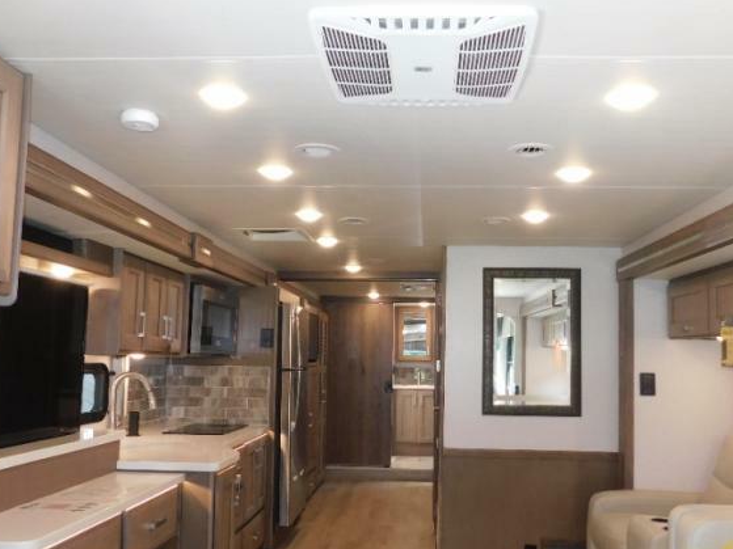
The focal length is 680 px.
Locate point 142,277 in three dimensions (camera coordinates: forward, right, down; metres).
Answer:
(3.52, -1.15, 0.02)

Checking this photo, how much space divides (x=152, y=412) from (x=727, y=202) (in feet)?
12.3

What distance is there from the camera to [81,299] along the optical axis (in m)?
2.89

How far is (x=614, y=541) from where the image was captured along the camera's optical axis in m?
3.38

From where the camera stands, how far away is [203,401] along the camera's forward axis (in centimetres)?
500

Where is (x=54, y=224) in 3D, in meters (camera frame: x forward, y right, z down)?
(2.68, -1.22, -0.19)

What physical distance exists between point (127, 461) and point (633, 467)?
289cm

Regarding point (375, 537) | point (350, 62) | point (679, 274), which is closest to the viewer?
point (350, 62)

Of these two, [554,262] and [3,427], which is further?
[554,262]

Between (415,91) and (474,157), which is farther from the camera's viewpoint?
(474,157)

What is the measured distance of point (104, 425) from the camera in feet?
12.5

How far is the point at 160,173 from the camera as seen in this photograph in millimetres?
2759

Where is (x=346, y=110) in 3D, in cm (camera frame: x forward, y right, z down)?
(204, -6, -48)

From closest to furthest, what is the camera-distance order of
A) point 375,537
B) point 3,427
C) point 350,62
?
point 350,62 < point 3,427 < point 375,537

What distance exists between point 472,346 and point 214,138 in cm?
256

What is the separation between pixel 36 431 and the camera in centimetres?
251

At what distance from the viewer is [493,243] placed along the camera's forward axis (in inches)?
169

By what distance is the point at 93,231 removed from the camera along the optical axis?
9.26 feet

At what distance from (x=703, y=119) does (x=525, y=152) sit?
1.90ft

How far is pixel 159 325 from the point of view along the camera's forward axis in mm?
3755

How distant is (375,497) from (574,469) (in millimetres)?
2938

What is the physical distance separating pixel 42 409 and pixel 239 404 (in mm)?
2496

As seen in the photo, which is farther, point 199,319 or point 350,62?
point 199,319
